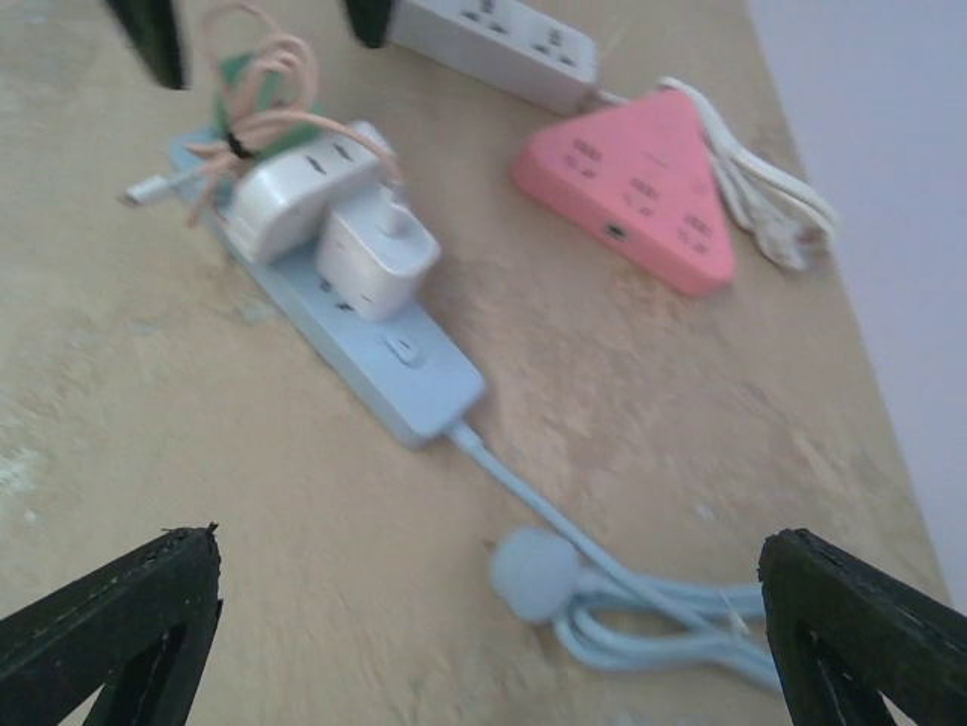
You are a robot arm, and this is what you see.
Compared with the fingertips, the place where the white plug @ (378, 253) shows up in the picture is higher.
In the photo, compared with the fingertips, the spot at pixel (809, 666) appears lower.
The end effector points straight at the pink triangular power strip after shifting 8.0 cm to the right and 1.8 cm up.
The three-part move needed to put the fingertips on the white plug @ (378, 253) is 4.3 cm to the left, 0.9 cm up and 14.8 cm forward.
